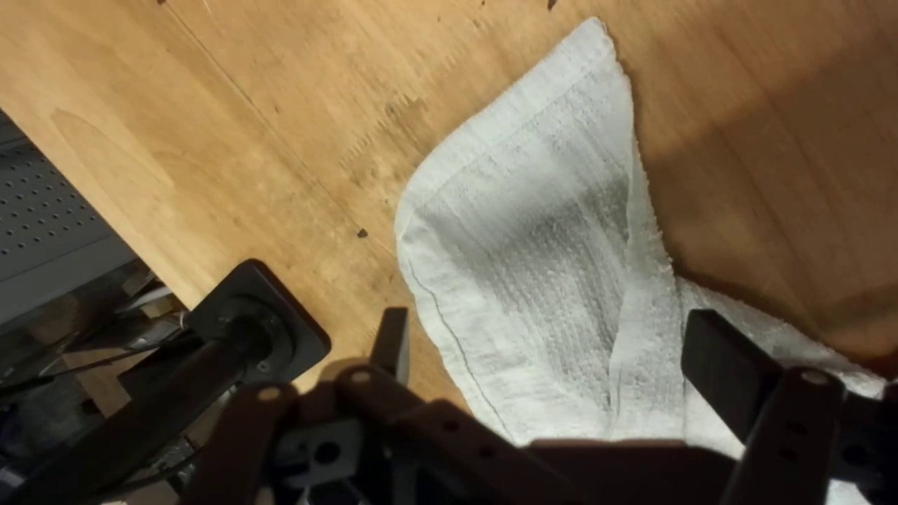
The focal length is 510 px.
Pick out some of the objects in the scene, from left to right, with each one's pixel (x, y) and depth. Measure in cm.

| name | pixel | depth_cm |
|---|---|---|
| grey perforated metal panel | [52, 243] | 89.3 |
| white cloth towel | [532, 254] | 24.3 |

